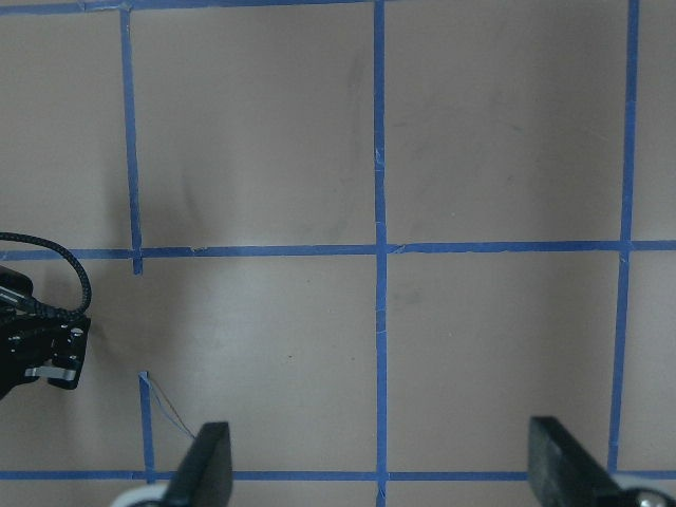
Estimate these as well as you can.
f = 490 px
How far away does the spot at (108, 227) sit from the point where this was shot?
493 millimeters.
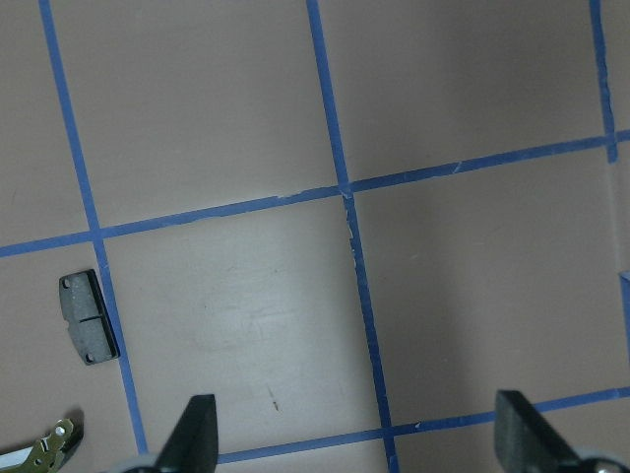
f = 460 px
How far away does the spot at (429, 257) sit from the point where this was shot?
427 millimeters.
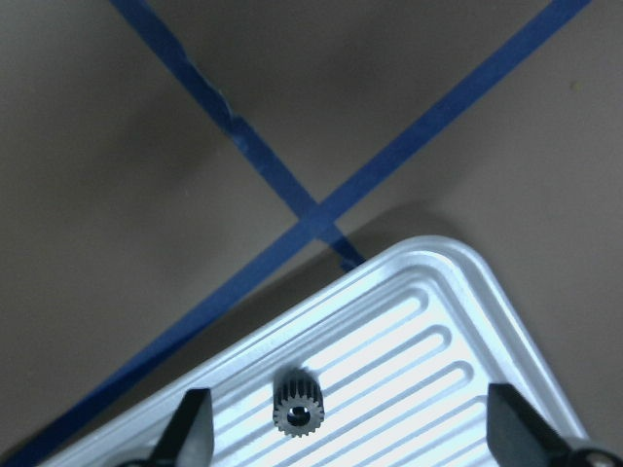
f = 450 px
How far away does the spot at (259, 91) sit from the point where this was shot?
175 millimeters.
